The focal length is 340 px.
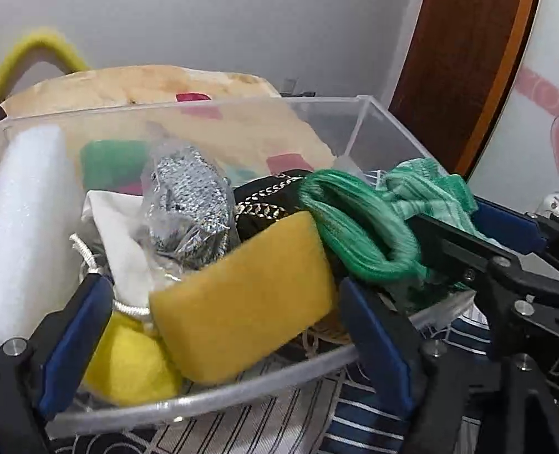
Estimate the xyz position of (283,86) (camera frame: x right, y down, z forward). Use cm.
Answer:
(3.5, -76.7, 176.9)

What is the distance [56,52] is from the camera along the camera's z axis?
3.325 ft

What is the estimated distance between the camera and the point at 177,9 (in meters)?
1.179

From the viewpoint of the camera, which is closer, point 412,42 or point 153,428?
point 153,428

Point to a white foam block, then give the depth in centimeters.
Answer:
(15, 229), 9.4 centimeters

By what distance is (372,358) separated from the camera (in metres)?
0.092

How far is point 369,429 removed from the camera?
0.521 ft

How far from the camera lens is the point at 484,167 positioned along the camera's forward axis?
3.878 feet

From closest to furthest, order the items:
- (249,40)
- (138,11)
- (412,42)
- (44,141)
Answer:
(44,141) < (138,11) < (249,40) < (412,42)

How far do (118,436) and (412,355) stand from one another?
0.135 metres

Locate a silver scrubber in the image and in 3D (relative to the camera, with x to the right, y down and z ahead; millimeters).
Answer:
(187, 196), at (-40, -13, 144)

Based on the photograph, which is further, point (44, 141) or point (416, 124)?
point (416, 124)

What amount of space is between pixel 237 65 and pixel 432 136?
4.195 feet

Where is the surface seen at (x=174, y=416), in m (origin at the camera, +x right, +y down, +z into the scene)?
(-0.028, 0.056, 0.085)

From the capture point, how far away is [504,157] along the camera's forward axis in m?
1.098

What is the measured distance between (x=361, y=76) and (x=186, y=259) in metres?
2.207

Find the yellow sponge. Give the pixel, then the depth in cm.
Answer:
(248, 296), 11.3 cm

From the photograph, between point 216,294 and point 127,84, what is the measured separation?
67.2 centimetres

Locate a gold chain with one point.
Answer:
[270, 196]

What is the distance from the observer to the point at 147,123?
0.584ft

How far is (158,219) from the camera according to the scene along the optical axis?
13.3cm

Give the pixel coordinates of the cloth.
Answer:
[365,218]

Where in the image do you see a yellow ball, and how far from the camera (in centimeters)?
(126,362), 11.5 centimeters
